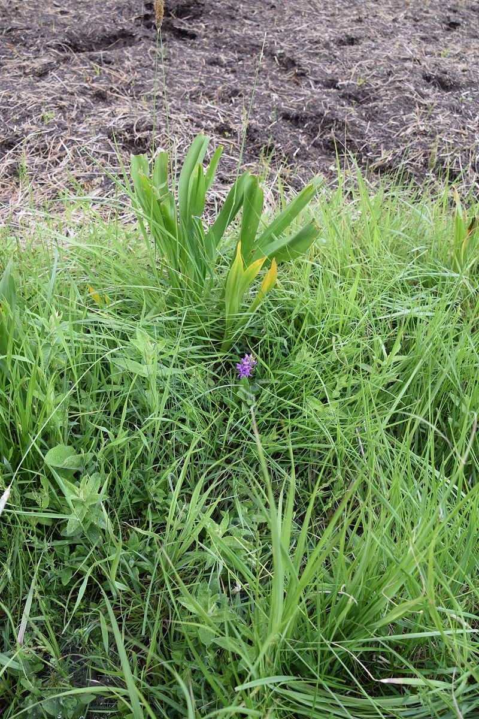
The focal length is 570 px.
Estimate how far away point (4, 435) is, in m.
0.849
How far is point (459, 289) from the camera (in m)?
1.171
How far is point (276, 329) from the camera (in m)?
1.073
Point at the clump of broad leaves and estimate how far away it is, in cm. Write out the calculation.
Location: (206, 240)
Edges: (133, 165), (275, 277)
Apparent size = √((275 − 133)² + (277 − 165)²) = 181 px
Real size ≈ 33.7 cm
Distance from the camera = focal length × real size ÷ apparent size = 570 × 33.7 ÷ 181 = 106.1 cm
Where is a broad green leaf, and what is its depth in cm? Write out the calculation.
Location: (187, 175)
Edges: (179, 226), (200, 133)
Apparent size = √((200 − 179)² + (226 − 133)²) = 95 px
Real size ≈ 18.2 cm
Distance from the camera = focal length × real size ÷ apparent size = 570 × 18.2 ÷ 95 = 109.2 cm
